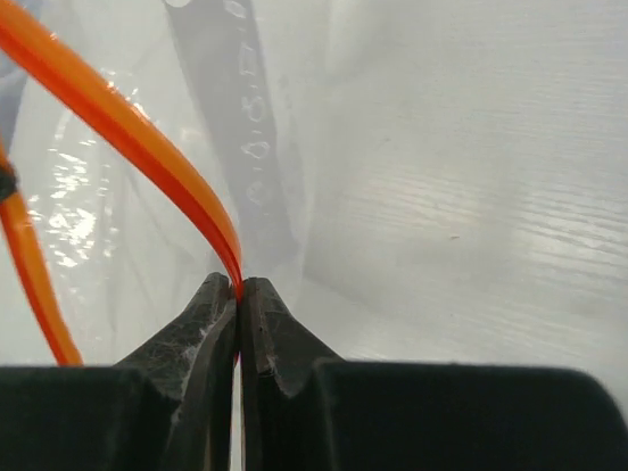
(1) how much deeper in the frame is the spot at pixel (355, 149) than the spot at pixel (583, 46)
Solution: 6.6 cm
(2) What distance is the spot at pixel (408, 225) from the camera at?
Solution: 33.1 cm
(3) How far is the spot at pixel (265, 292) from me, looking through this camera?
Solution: 12.3 cm
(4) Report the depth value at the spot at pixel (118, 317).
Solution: 45.9 cm
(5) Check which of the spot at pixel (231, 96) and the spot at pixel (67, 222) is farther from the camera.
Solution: The spot at pixel (67, 222)
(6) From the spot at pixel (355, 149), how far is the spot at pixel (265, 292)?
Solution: 24.9 cm
